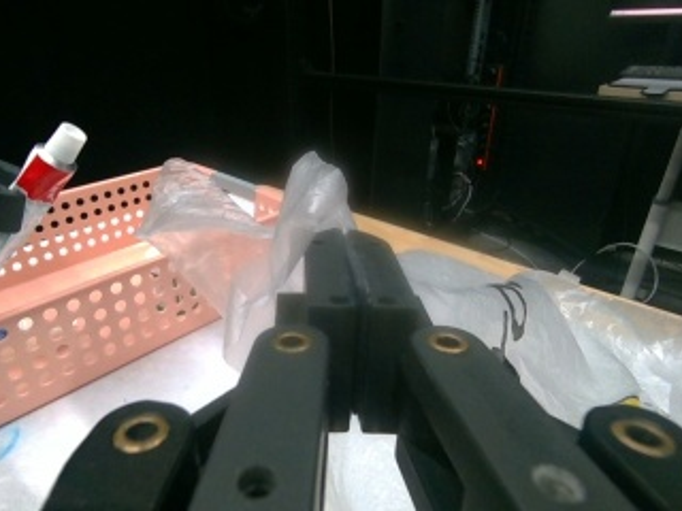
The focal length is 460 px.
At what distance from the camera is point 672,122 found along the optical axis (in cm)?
89.5

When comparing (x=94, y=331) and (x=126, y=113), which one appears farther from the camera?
(x=126, y=113)

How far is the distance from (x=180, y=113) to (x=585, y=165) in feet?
4.555

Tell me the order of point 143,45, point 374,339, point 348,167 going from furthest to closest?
1. point 348,167
2. point 143,45
3. point 374,339

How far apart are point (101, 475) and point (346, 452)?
0.247 metres

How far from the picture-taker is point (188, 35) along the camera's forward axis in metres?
1.261

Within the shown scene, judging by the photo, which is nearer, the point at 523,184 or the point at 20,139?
the point at 20,139

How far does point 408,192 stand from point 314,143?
40.9 centimetres

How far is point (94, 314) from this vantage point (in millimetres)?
311

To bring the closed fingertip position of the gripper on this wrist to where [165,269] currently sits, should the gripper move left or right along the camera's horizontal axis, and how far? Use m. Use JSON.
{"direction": "left", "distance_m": 0.132}

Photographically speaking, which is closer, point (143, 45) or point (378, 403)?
point (378, 403)

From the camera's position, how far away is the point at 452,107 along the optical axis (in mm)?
1927

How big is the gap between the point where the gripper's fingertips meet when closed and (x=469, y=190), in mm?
2022

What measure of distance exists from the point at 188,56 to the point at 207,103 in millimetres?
141

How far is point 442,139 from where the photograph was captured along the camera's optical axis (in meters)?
1.938

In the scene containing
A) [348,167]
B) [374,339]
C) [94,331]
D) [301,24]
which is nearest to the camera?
[374,339]

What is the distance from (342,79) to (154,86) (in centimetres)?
52.7

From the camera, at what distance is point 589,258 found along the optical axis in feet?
5.604

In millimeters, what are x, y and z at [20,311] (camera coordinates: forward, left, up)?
(269, 197, -35)

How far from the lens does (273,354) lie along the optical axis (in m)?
0.068

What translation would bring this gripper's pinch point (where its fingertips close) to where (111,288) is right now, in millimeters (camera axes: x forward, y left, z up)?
(202, 162, -17)

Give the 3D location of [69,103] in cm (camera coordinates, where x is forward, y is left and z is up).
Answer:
(104.3, 64.2, 36.0)

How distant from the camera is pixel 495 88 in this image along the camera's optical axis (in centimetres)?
106.3

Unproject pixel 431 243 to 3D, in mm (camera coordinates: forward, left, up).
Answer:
(568, -108, 14)

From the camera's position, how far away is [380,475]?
0.862 feet

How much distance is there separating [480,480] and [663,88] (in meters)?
1.240

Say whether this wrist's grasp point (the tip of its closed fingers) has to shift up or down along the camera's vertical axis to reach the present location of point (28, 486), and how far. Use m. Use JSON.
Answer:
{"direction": "down", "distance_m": 0.127}
